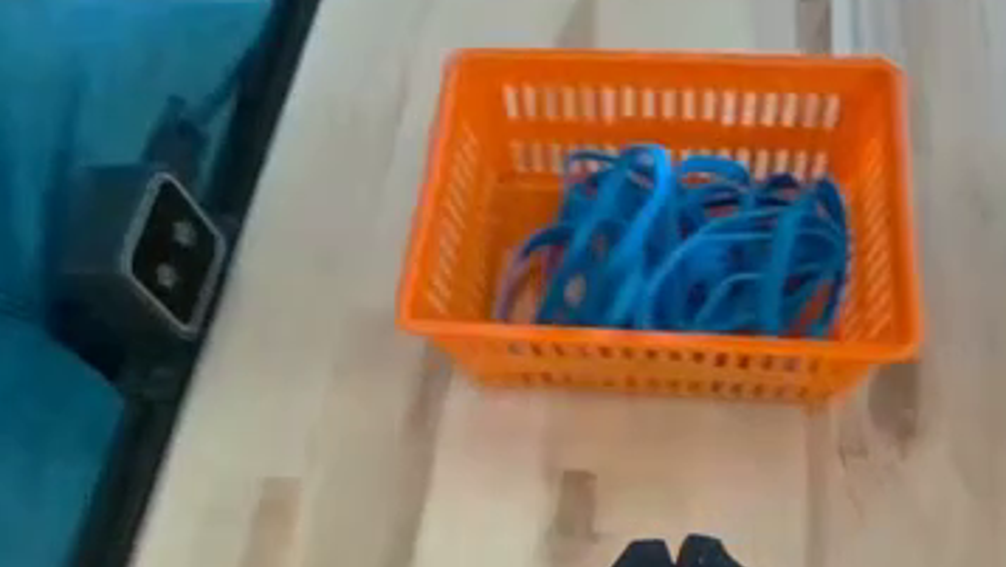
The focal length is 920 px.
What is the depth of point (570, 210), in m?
0.336
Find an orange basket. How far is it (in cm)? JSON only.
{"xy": [804, 114], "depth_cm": 31.7}
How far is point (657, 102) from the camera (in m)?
0.319
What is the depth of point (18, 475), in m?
0.431
